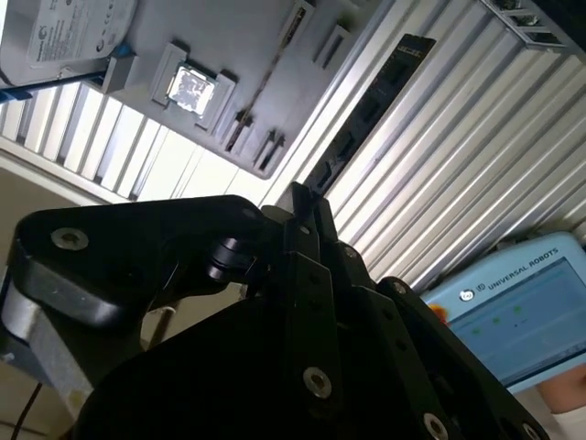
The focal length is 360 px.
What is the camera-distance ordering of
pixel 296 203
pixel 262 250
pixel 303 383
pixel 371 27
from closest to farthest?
pixel 303 383
pixel 262 250
pixel 296 203
pixel 371 27

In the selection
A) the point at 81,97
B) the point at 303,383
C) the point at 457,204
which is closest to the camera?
the point at 303,383

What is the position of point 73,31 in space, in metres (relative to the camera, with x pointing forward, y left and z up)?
(0.227, 0.139, 0.119)

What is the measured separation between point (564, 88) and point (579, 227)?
0.17 meters

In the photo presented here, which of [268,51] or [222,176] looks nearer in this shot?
[268,51]

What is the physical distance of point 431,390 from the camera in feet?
0.23

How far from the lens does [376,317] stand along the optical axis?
0.284 feet

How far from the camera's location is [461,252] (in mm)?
423

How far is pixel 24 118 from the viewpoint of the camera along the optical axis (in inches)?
13.83

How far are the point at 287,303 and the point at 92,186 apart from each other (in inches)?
14.92

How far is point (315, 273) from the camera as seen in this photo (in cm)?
9.3

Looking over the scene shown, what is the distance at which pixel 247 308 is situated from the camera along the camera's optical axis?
0.275ft

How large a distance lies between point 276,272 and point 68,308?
47mm

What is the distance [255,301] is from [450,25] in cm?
32.2

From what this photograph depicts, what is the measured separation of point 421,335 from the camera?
100 millimetres

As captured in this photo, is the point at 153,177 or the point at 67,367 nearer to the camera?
the point at 67,367

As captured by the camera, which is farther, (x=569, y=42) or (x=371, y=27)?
(x=371, y=27)

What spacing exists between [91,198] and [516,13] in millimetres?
427

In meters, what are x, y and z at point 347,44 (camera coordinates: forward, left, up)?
(0.298, -0.046, 0.145)

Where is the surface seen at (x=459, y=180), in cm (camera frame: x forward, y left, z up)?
(37.7, -17.5, 4.1)

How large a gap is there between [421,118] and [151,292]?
33.4cm

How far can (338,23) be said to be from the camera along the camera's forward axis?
0.30m

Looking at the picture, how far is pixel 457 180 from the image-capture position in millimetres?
378
